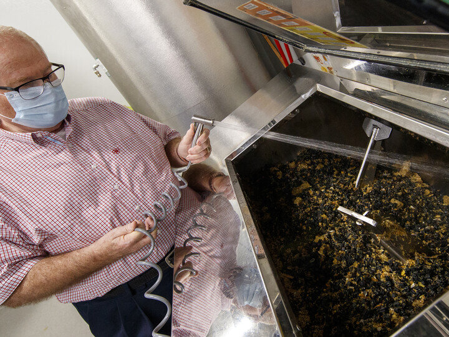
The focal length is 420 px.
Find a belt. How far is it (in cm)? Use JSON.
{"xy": [138, 279], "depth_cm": 123.0}
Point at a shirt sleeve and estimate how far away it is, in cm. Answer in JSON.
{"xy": [148, 123], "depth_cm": 137.3}
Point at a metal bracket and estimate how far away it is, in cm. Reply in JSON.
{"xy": [374, 136], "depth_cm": 105.6}
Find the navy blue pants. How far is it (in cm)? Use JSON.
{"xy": [128, 311], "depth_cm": 125.9}
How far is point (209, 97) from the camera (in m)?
1.608
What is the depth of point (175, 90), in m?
1.588
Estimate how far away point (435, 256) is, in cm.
95.6
